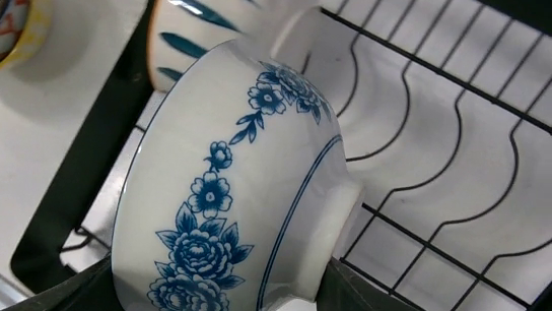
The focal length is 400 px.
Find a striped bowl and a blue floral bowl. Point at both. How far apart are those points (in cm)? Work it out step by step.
Striped bowl: pixel (205, 9), depth ≈ 17.3 cm
Blue floral bowl: pixel (239, 202), depth ≈ 10.9 cm
Offset across the image ≈ 8.7 cm
Depth offset = 17.3 − 10.9 = 6.4 cm
Total distance = √(offset across the image² + depth offset²) = √(8.7² + 6.4²) = 10.8 cm
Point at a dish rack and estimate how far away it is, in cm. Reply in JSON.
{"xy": [433, 78], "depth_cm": 24.2}
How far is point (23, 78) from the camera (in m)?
0.339
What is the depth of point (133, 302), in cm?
12.3
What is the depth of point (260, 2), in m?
0.175
